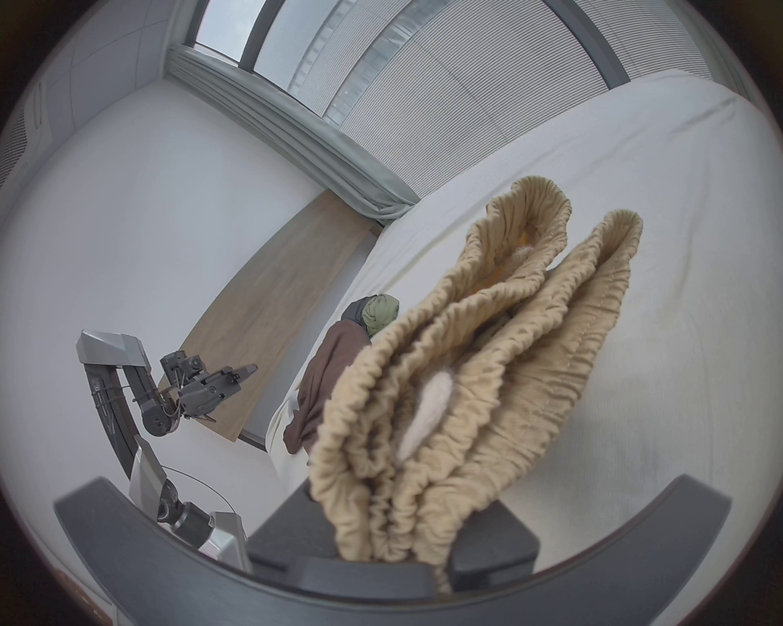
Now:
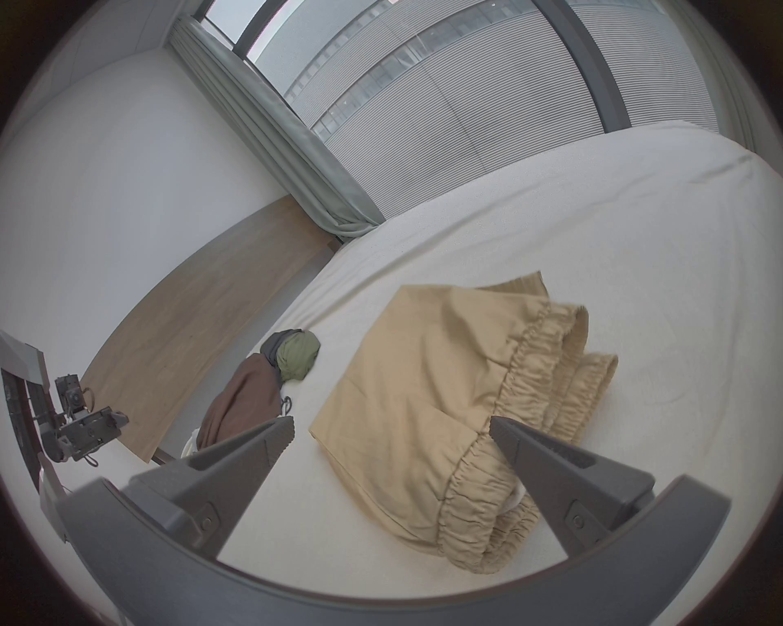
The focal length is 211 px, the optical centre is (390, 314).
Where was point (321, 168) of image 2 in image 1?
[354, 161]
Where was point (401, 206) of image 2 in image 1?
[429, 183]
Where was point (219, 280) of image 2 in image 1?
[284, 272]
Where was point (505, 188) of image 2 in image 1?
[526, 155]
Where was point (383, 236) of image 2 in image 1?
[425, 212]
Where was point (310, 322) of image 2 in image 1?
[382, 289]
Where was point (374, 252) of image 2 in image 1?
[422, 226]
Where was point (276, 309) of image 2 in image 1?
[337, 291]
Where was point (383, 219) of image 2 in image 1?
[418, 198]
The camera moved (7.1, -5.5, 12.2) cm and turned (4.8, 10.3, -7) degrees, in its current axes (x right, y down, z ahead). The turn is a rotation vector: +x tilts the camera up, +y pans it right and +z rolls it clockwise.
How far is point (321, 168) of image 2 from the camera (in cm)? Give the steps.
Match in image 1: (354, 161)
Lens distortion: too large to triangulate
Estimated depth ≈ 94.3 cm
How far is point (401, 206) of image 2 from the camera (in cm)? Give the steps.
Match in image 1: (429, 183)
Lens distortion: too large to triangulate
Estimated depth ≈ 112.4 cm
